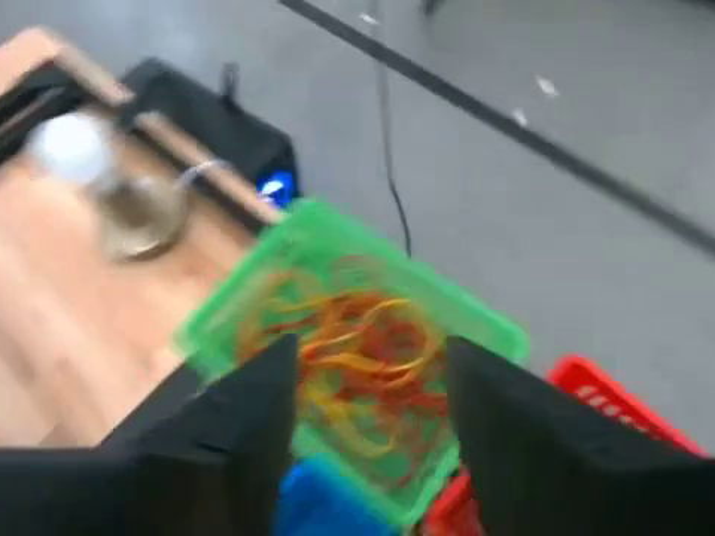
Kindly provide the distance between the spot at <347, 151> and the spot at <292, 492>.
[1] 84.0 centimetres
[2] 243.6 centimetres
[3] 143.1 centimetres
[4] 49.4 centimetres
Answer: [3]
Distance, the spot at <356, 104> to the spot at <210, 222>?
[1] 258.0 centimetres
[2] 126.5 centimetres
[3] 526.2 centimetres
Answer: [2]
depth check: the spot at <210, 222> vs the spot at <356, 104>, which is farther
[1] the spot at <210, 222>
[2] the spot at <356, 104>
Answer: [2]
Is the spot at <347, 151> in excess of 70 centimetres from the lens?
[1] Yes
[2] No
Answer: [1]
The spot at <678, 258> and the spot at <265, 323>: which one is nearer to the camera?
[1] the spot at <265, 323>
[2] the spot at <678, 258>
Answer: [1]
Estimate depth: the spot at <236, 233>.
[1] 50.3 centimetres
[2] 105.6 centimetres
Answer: [1]
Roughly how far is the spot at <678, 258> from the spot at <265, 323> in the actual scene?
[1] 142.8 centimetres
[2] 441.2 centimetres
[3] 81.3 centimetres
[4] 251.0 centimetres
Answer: [1]
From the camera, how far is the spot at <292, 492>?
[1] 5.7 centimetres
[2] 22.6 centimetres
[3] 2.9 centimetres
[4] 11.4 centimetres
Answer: [2]
